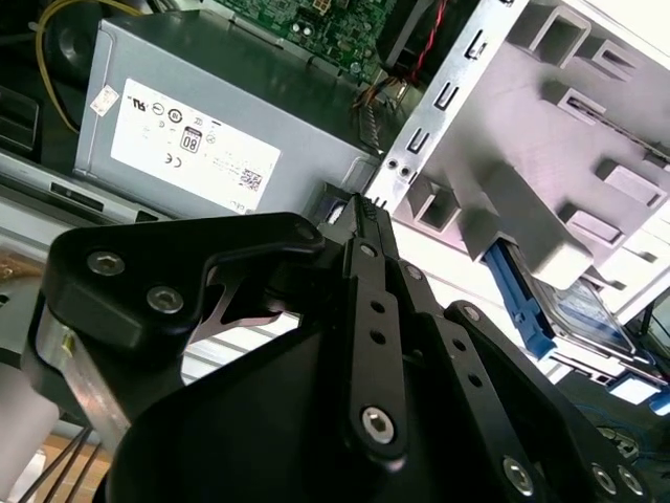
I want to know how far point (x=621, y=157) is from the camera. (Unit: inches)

13.7 inches.

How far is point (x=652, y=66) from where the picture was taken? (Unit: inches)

12.2 inches.

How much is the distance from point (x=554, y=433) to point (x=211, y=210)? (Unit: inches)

7.3 inches.

